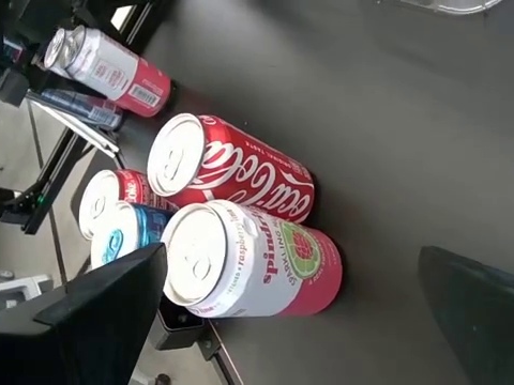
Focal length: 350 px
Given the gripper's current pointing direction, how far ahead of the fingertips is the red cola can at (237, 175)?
108 mm

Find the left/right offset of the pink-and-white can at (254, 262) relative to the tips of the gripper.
14 mm left

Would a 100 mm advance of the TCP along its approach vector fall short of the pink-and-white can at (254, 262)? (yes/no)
no

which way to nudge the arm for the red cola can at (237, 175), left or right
left

